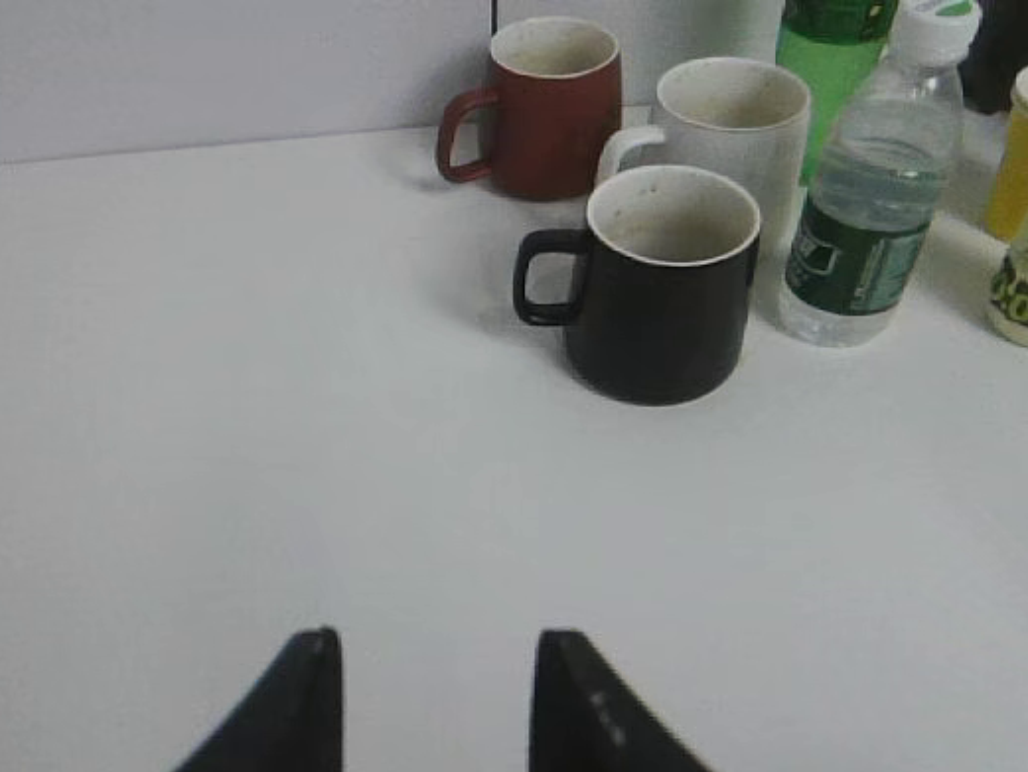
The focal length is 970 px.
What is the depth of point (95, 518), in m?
0.46
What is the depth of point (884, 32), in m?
0.55
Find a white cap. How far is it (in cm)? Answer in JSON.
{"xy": [932, 34], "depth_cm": 40.4}
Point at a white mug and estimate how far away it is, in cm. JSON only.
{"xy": [709, 97], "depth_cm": 56.8}
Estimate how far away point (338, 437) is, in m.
0.48
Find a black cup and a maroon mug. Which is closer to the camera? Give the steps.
Black cup: at (656, 314), depth: about 45.5 cm
Maroon mug: at (555, 89), depth: about 56.3 cm
Comparison: 45.5 < 56.3
Answer: black cup
